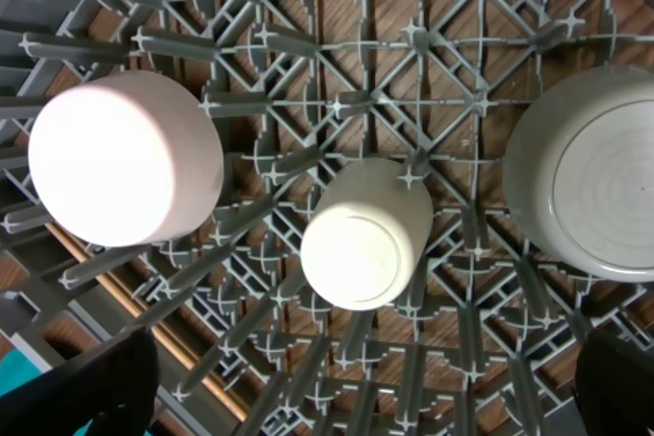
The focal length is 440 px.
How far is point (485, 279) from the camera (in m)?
0.317
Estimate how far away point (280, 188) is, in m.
0.324
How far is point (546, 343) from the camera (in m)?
0.316
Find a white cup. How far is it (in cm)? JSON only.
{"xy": [123, 138], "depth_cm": 25.2}
